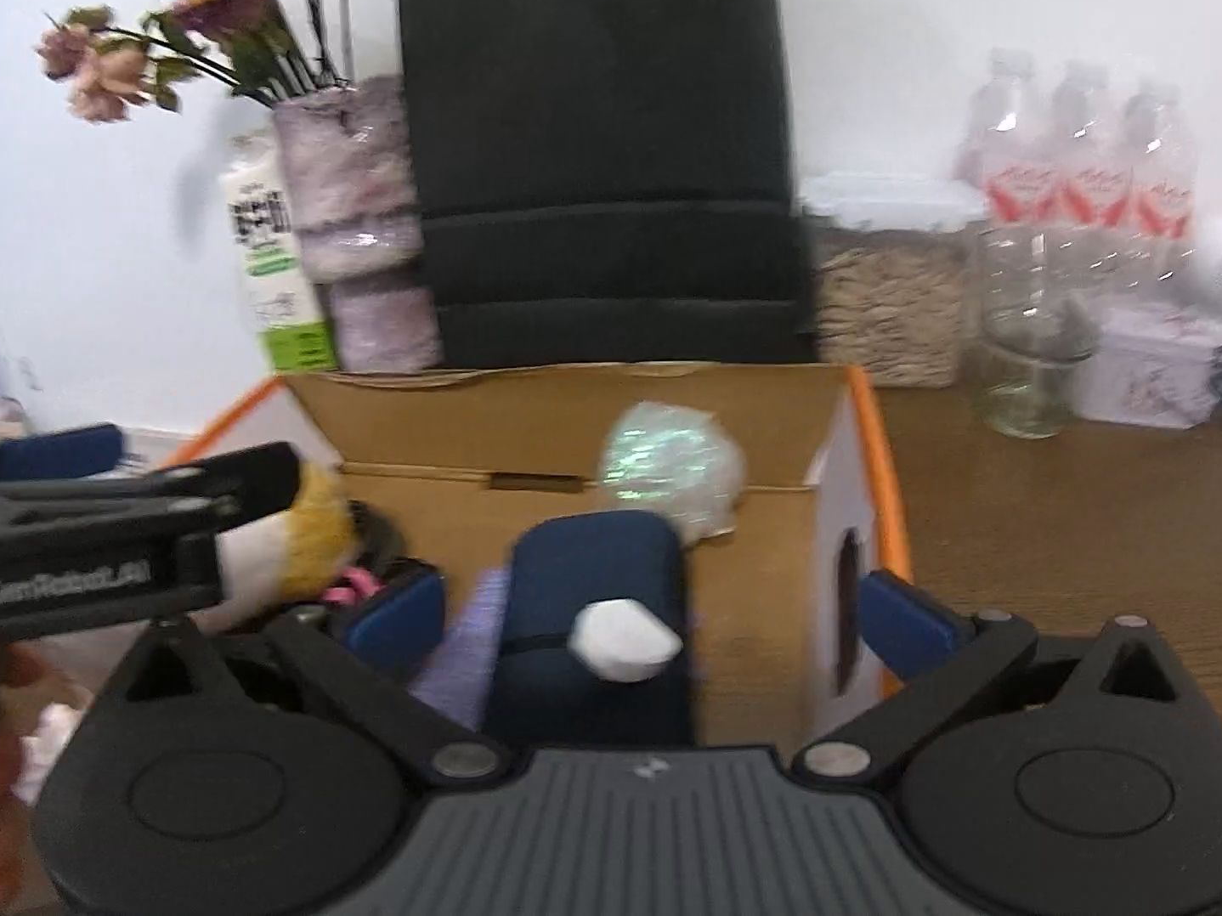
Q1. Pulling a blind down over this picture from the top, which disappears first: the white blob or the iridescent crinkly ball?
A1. the iridescent crinkly ball

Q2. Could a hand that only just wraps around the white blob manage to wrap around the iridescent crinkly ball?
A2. no

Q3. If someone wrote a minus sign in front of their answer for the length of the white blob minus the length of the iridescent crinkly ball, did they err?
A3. no

